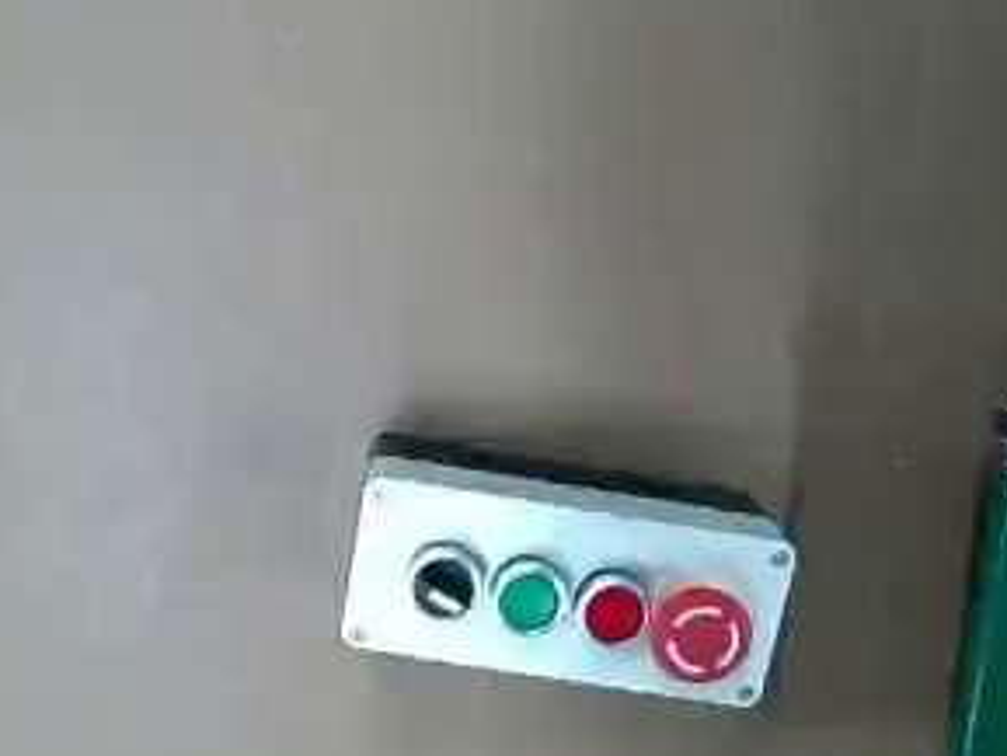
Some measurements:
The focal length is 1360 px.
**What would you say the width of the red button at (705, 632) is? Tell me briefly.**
About 0.04 metres across.

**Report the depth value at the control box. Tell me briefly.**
Roughly 0.52 metres.

